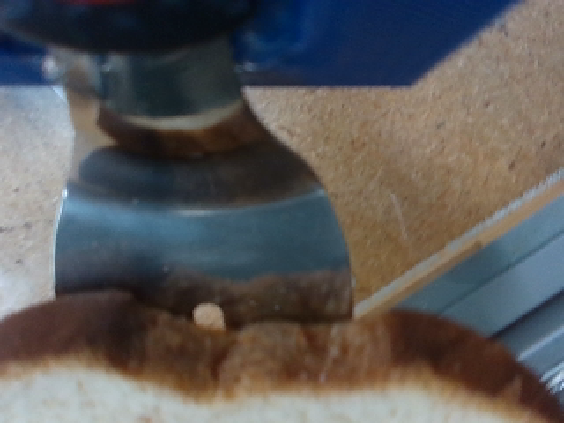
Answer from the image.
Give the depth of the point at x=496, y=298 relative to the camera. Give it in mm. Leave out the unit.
163
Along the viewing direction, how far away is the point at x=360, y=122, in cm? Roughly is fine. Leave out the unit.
22
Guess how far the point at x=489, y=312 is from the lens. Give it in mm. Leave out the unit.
164
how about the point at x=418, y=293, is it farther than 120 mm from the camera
yes
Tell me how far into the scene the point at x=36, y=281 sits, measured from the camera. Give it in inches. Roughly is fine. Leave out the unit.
9
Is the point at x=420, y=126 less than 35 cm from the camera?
yes
